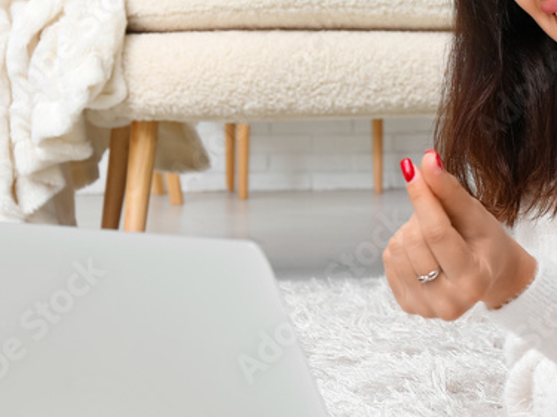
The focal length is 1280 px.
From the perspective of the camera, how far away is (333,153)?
414cm

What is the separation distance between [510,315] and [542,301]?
0.07ft

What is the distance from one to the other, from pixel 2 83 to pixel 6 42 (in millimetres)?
65

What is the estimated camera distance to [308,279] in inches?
81.6

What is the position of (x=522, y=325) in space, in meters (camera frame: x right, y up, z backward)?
(0.16, -0.08, -0.83)

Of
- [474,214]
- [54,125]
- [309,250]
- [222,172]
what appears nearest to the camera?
[474,214]

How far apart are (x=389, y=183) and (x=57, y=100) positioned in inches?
91.6

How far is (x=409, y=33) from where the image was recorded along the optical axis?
206cm

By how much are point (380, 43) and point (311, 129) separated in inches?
82.5

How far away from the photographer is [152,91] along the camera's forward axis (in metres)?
2.00

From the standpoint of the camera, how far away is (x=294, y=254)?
2.48 m

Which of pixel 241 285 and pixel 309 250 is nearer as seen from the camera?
pixel 241 285

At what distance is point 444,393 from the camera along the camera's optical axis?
3.99 ft

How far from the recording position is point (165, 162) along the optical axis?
249 centimetres

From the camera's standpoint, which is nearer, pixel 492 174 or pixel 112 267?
pixel 112 267

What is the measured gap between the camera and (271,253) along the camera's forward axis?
252 centimetres

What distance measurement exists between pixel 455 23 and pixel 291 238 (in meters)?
1.70

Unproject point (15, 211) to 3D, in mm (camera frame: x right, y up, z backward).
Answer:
(-410, -3, -2067)

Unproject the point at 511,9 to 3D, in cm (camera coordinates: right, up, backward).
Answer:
(20, 17, -107)

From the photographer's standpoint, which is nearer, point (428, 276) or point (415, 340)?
point (428, 276)

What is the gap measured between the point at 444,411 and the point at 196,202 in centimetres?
256

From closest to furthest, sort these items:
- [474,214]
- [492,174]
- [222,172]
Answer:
1. [474,214]
2. [492,174]
3. [222,172]

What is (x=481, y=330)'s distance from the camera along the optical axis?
1.58 meters
